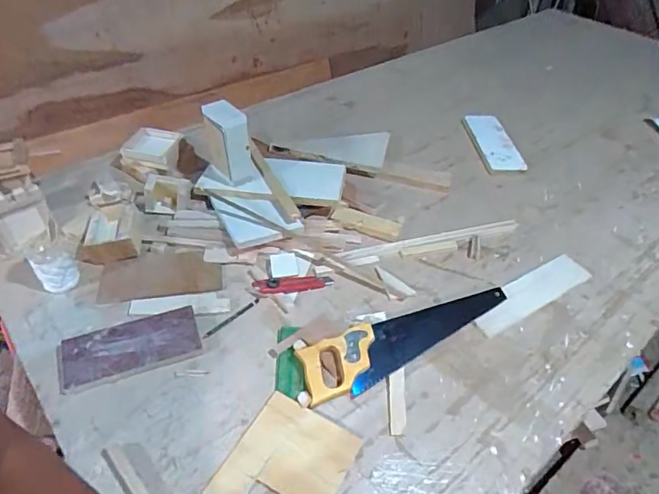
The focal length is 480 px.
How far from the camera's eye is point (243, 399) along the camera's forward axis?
0.755 meters

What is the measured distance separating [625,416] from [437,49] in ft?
4.385

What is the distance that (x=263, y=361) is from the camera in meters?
0.805

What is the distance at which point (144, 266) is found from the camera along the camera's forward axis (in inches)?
37.22

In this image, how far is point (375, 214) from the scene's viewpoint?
1.072 m

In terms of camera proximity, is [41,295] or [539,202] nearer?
[41,295]

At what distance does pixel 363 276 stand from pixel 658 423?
3.732 ft

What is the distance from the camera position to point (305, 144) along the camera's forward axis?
128.7 centimetres

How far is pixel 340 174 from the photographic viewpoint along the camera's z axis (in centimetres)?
112.4

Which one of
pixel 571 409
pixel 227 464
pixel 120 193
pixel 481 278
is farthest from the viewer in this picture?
pixel 120 193

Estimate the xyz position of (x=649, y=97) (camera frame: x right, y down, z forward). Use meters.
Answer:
(1.060, -0.494, 1.586)

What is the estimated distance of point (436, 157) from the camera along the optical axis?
4.079 ft

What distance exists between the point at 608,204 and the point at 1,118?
1.780 metres

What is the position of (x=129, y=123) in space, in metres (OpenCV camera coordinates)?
(-0.651, -0.402, 1.556)

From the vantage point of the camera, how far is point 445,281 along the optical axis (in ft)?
3.126

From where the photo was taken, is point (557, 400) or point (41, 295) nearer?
point (557, 400)

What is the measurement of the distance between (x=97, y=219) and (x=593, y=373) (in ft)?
3.267

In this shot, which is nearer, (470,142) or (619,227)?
(619,227)

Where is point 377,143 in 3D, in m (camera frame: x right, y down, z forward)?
(0.129, -0.279, 1.290)

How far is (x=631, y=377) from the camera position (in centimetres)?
159.7

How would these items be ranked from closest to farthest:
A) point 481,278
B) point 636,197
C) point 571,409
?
point 571,409, point 481,278, point 636,197

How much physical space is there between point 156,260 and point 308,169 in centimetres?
40.9

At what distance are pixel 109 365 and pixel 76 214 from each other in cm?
44.9
